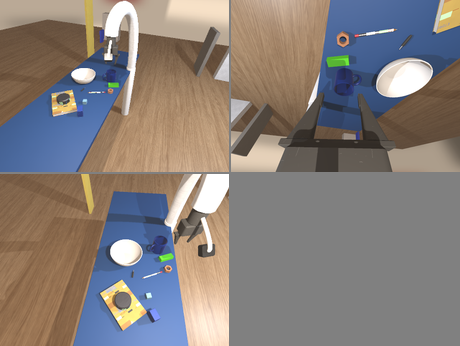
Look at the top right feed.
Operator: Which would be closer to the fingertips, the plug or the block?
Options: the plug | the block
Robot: the block
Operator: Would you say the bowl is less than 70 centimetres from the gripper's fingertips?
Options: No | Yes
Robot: Yes
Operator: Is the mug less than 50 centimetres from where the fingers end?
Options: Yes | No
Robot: Yes
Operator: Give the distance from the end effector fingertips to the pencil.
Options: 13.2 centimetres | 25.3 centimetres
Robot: 25.3 centimetres
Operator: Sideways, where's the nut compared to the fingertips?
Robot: left by 1.1 centimetres
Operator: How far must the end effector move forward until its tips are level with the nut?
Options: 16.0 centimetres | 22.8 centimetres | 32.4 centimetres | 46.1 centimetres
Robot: 22.8 centimetres
